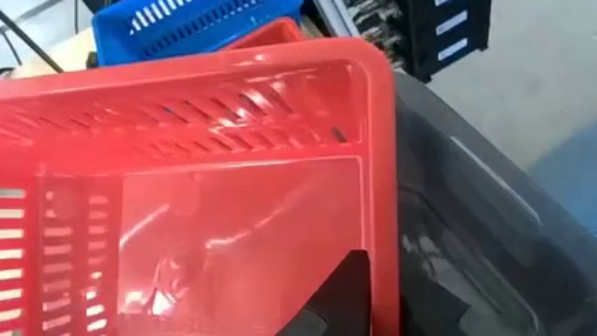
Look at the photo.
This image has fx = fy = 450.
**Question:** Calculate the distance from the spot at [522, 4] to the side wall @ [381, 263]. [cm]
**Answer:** 177 centimeters.

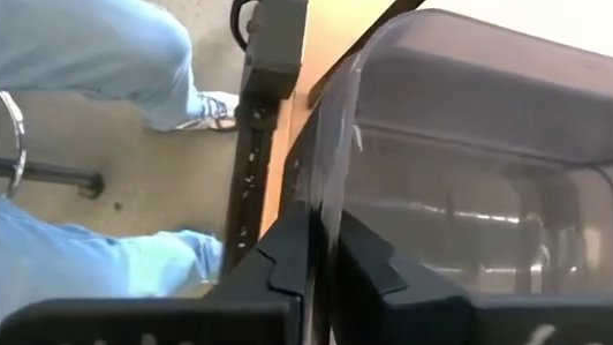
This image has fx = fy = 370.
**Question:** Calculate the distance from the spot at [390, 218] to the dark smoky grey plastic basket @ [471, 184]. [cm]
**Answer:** 5 centimeters.

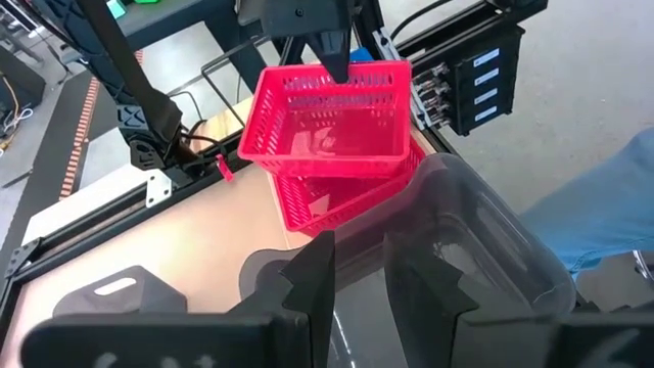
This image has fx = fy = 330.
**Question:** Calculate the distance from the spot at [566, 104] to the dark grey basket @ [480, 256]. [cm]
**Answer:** 149 centimeters.

